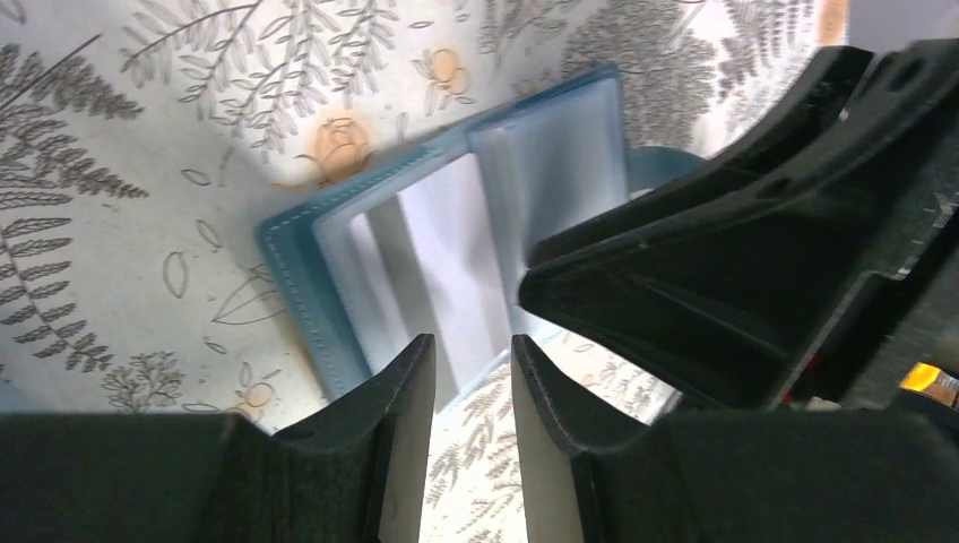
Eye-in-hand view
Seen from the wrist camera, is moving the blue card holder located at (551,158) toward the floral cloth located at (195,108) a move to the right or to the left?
Left

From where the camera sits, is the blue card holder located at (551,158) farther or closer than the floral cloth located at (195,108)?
Farther

